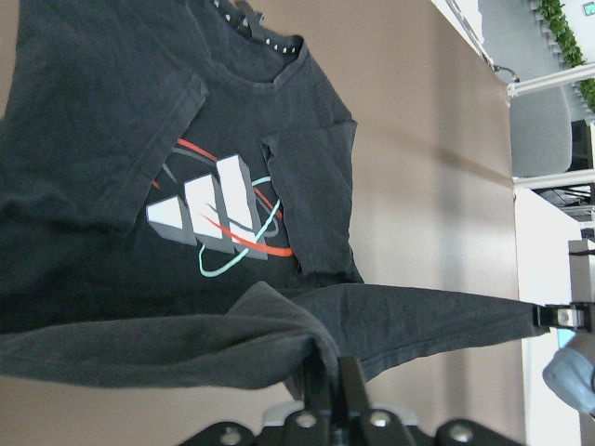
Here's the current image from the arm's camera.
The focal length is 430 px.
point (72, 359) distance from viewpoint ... 14.3 centimetres
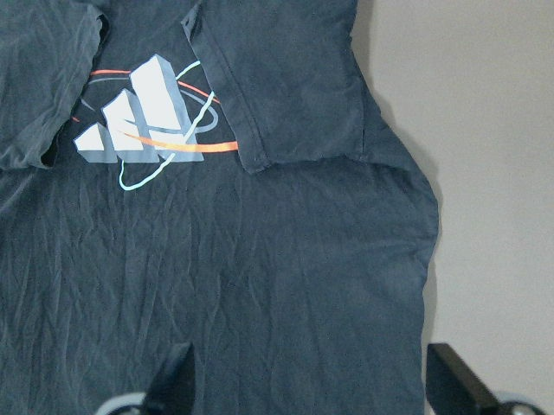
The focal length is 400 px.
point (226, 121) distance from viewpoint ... 40.4 centimetres
